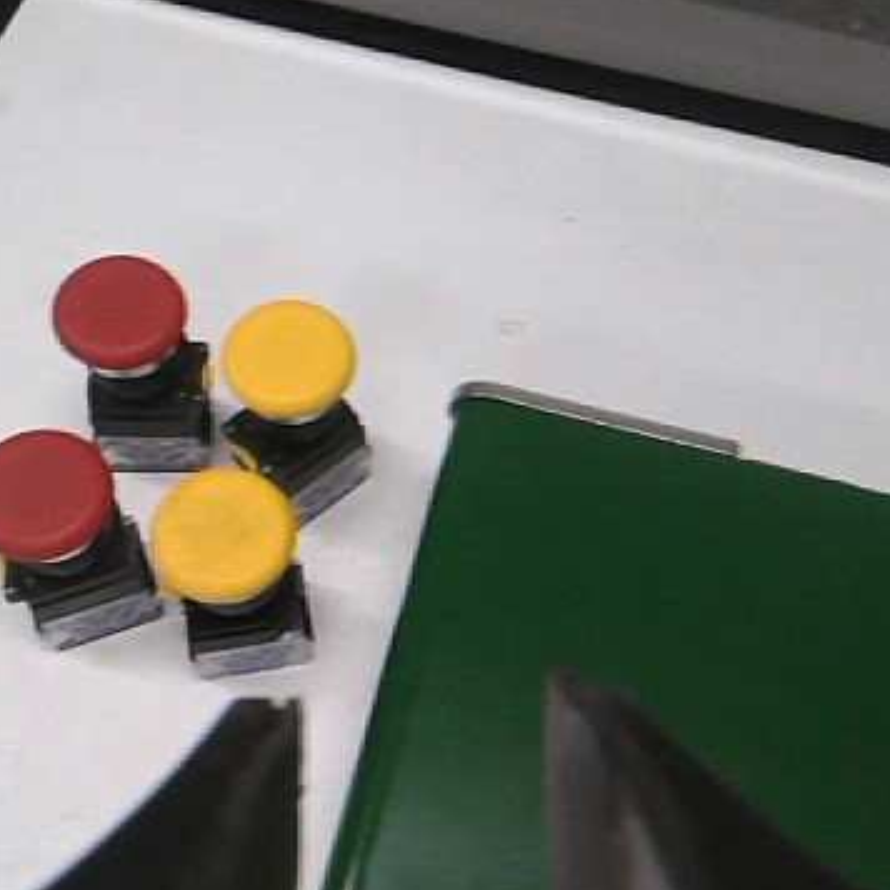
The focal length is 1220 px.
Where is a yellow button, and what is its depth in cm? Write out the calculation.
Position in the image: (288, 358)
Opposite edges: (223, 360), (356, 360)
Apparent size = 356 - 223 = 133 px
Physical size ~ 3.7 cm
Depth = focal length * physical size / apparent size = 1220 * 3.7 / 133 = 33.9 cm
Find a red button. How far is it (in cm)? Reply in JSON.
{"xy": [38, 496], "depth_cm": 32.1}
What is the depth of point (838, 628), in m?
0.317
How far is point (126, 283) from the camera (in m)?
0.353
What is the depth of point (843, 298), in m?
0.449
